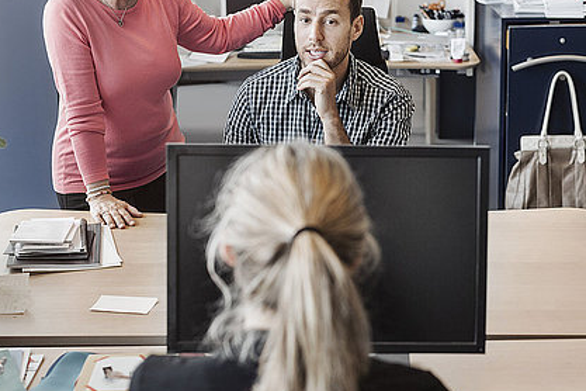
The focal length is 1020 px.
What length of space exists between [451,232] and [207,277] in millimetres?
400

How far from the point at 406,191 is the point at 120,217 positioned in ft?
3.45

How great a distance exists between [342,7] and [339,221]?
4.69 feet

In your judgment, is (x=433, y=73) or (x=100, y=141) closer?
(x=100, y=141)

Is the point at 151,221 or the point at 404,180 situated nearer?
the point at 404,180

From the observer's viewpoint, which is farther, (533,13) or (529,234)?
(533,13)

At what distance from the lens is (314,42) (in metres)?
2.51

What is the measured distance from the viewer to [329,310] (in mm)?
1100

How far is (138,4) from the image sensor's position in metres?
2.67

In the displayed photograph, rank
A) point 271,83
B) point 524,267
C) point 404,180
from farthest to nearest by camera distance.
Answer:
point 271,83
point 524,267
point 404,180

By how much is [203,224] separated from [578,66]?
2.70 metres

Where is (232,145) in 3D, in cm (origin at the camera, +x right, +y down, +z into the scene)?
(-10, -8, 166)

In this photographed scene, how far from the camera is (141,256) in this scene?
7.62 feet

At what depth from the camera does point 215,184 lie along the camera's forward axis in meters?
1.65

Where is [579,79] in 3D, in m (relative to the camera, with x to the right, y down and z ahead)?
(1.12, -0.45, 3.98)

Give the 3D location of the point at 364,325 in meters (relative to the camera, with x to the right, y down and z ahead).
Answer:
(0.08, 0.15, 1.16)

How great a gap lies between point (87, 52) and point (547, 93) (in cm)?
209

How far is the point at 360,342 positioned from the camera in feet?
3.77

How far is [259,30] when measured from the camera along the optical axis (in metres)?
3.08

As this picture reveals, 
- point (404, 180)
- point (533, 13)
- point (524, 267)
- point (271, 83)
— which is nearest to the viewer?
point (404, 180)

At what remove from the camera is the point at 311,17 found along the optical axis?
8.22 feet

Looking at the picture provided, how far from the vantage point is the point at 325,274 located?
1112 mm

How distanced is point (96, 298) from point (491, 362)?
0.82 metres
